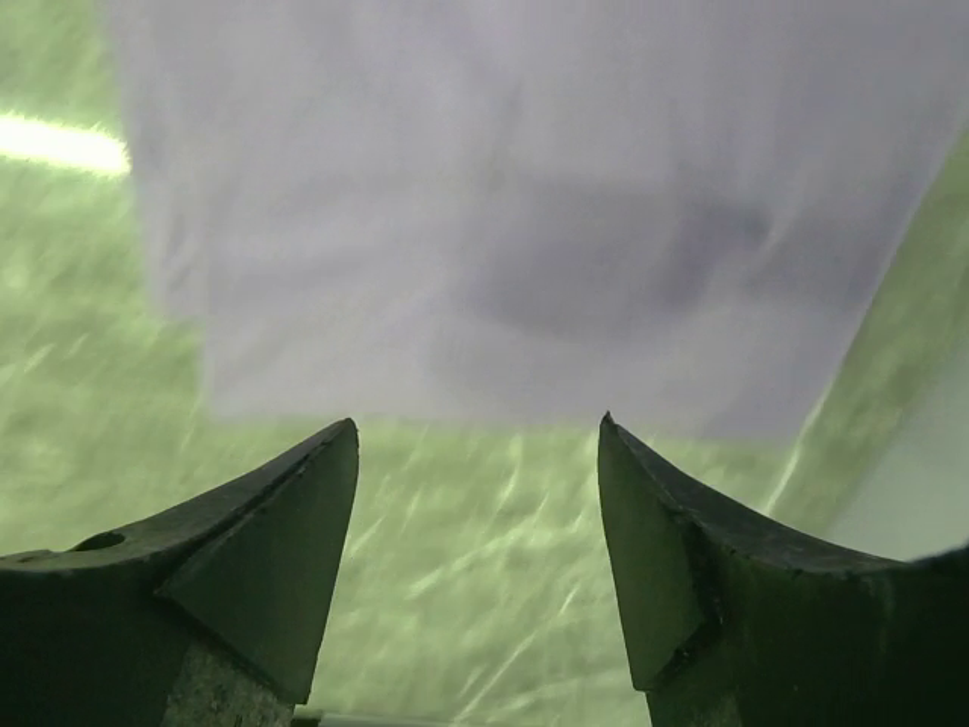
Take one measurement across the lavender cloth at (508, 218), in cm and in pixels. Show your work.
Actual size ≈ 25.8 cm
Endpoints: (144, 218), (910, 218)
Size in the image = 910 − 144 = 766 px
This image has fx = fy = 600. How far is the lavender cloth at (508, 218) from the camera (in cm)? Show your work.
Distance = focal length × actual size ÷ size in the image = 600 × 25.8 ÷ 766 = 20.2 cm
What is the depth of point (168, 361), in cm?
22.8
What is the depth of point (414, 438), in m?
0.252
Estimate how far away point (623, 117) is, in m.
0.180
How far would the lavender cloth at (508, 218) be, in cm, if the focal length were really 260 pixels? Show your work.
Distance = focal length × actual size ÷ size in the image = 260 × 25.8 ÷ 766 = 8.8 cm
